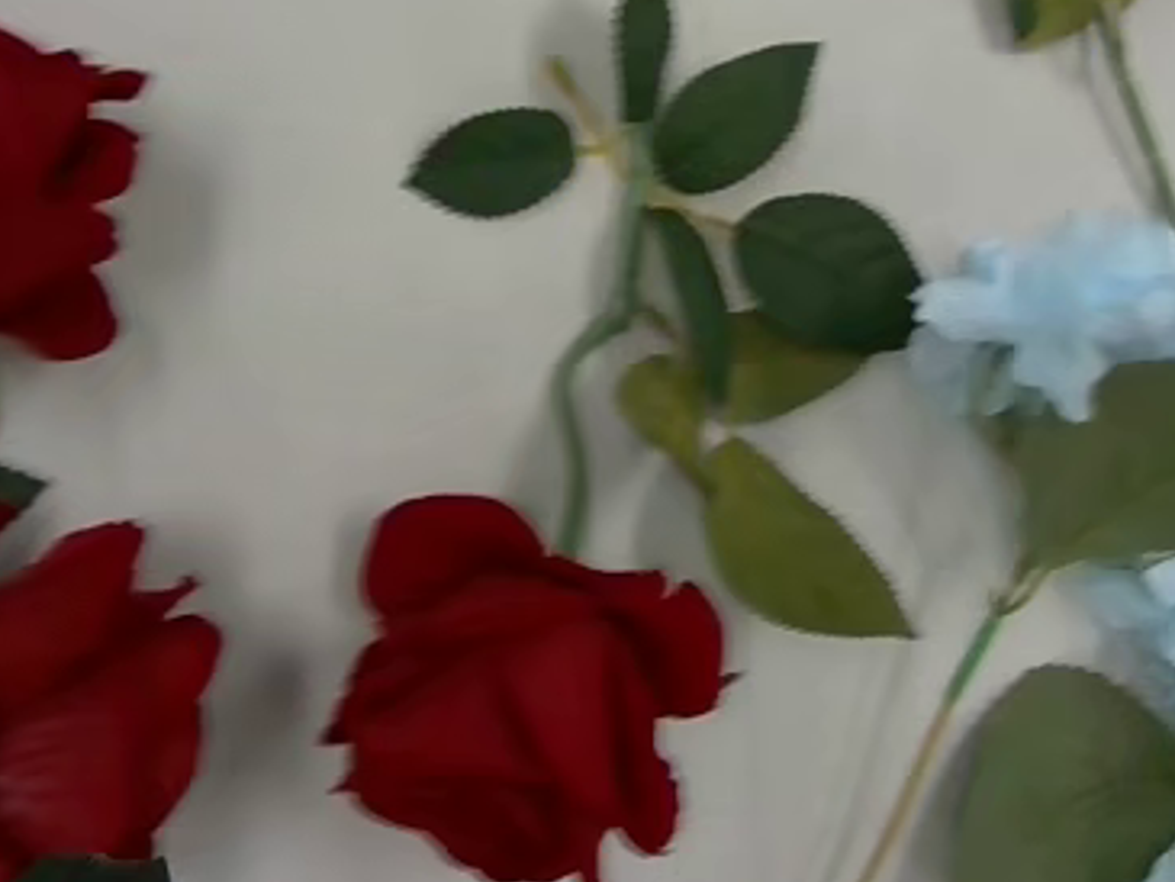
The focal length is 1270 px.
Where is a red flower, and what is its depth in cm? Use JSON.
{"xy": [46, 165], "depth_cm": 24.5}
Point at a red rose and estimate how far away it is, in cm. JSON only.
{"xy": [513, 706], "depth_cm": 26.9}
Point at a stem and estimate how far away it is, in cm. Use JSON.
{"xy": [1028, 587], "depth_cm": 41.3}
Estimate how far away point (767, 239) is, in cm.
35.8
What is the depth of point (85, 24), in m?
0.300
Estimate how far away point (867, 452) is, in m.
0.393
